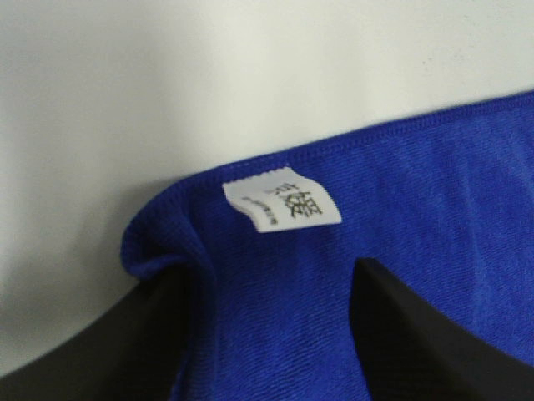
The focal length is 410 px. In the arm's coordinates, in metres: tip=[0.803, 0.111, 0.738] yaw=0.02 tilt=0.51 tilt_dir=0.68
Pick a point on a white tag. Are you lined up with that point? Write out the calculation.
White tag: pixel (281, 205)
Going straight down, the gripper lands at: (247, 277)
Offset right in the image ≈ 0.000 m
Offset up in the image ≈ 0.026 m
Image right, in the arm's axes = (cos(yaw), sin(yaw)) = (cos(0.02), sin(0.02)) = (1.000, 0.020)
Image up, in the arm's axes = (-sin(yaw), cos(yaw)) = (-0.020, 1.000)
Move = offset right * image right + offset up * image up = 0.000 * (1.000, 0.020) + 0.026 * (-0.020, 1.000) = (-0.001, 0.026) m
Target = tip + move = (0.803, 0.111) + (-0.001, 0.026) = (0.802, 0.137) m
Distance to move = sqrt((-0.001)^2 + 0.026^2) = 0.026 m
Lined up (within 0.02 m)? 0.026 >= 0.02, so no
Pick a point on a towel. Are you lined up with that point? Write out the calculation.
Towel: pixel (400, 200)
Going straight down, the gripper lands at: (247, 277)
Offset right in the image ≈ 0.065 m
Offset up in the image ≈ 0.023 m
Image right, in the arm's axes = (cos(yaw), sin(yaw)) = (cos(0.02), sin(0.02)) = (1.000, 0.020)
Image up, in the arm's axes = (-sin(yaw), cos(yaw)) = (-0.020, 1.000)
Move = offset right * image right + offset up * image up = 0.065 * (1.000, 0.020) + 0.023 * (-0.020, 1.000) = (0.065, 0.024) m
Target = tip + move = (0.803, 0.111) + (0.065, 0.024) = (0.868, 0.135) m
Distance to move = sqrt(0.065^2 + 0.024^2) = 0.069 m
Lined up (within 0.02 m)? 0.069 >= 0.02, so no
